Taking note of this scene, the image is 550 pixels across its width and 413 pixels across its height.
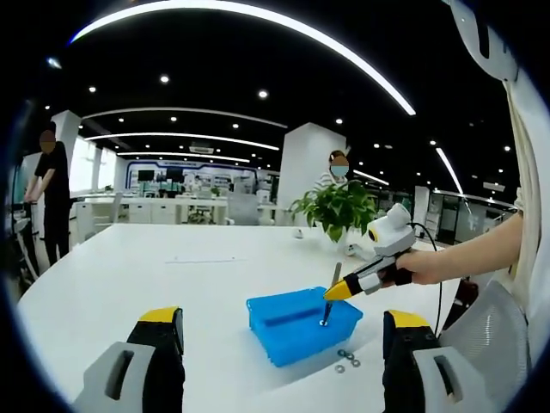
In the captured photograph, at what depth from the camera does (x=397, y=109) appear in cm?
206.9

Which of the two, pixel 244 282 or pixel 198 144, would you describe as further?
pixel 198 144

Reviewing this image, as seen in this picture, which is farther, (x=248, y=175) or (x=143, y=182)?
(x=248, y=175)

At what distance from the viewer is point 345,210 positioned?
714 millimetres

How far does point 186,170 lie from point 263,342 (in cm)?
546.6

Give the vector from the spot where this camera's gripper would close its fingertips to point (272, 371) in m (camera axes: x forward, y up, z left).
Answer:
(0.072, -0.142, 0.021)

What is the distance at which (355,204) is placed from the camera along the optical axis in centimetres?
71.6

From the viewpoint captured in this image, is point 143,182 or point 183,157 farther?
point 183,157

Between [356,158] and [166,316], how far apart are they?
5.14 meters

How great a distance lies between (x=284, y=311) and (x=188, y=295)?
0.21 m

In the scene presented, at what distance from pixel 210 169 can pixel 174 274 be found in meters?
5.08

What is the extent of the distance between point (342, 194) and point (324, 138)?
2.81 meters

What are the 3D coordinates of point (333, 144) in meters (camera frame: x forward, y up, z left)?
(3.193, 1.545, -0.926)

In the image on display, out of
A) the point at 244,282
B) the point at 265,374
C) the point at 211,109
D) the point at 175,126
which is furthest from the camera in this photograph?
the point at 175,126

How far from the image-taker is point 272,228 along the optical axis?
1.20 meters

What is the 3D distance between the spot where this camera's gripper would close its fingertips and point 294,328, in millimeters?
212

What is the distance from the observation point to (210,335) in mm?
237

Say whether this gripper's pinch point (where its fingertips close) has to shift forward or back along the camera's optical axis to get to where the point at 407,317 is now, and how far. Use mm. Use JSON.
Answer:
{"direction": "back", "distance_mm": 29}

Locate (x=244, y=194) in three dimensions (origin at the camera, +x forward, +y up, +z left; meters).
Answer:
(2.333, 0.395, 0.546)

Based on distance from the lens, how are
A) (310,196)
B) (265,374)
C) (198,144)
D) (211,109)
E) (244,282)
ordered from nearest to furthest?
1. (265,374)
2. (244,282)
3. (310,196)
4. (211,109)
5. (198,144)

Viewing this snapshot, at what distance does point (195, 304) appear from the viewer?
311 millimetres

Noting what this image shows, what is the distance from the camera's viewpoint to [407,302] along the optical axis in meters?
0.38

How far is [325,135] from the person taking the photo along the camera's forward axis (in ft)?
10.15

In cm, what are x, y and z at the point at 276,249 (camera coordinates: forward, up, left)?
(76.6, -10.6, 4.1)

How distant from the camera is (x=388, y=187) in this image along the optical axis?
4.51m

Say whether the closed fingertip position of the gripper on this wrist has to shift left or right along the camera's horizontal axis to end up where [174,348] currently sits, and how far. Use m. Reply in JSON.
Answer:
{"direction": "left", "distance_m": 0.051}

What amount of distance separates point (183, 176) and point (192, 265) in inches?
198.75
